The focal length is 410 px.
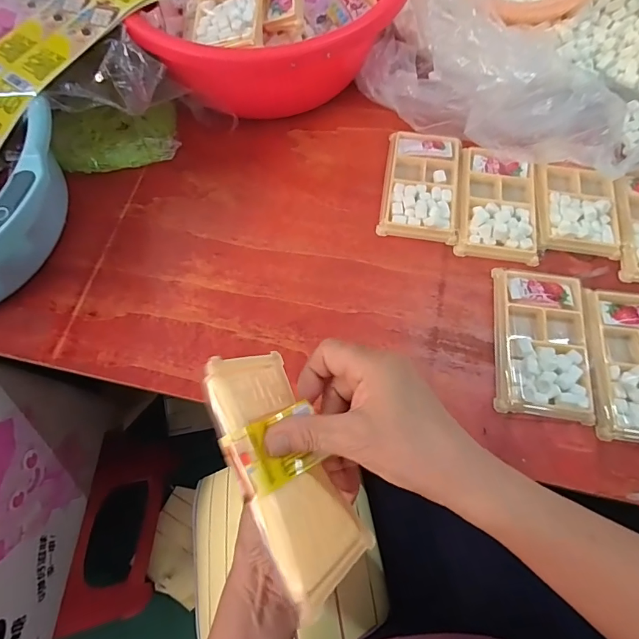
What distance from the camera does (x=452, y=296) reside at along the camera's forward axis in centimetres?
40.2

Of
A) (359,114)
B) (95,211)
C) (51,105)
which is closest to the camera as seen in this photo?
(51,105)

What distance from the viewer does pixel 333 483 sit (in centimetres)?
27.1

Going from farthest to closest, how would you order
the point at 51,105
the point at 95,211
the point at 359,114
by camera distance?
the point at 359,114
the point at 95,211
the point at 51,105

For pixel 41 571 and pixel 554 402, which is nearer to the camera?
pixel 554 402

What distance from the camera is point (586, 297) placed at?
15.58 inches

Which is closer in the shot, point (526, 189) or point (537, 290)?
point (537, 290)

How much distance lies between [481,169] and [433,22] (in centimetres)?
15.1

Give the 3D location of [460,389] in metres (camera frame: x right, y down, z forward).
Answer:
(0.123, 0.061, 0.372)

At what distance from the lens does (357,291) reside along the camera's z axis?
40.6 centimetres

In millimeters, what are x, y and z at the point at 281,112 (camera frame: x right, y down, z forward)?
(-46, -240, 468)

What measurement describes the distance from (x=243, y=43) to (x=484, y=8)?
25.4 cm

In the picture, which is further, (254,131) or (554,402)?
(254,131)

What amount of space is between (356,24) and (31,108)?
32.2 centimetres

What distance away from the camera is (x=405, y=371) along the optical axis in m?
0.236

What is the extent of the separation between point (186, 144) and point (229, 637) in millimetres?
463

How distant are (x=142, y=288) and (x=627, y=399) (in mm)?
447

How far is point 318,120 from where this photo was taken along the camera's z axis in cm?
48.3

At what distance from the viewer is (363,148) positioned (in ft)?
1.538

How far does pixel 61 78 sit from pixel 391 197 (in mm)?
332

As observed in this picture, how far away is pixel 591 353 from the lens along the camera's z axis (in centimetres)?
37.5

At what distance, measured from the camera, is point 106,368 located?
1.219 feet

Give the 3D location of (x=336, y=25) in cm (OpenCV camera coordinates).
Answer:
(1.6, -30.4, 41.9)
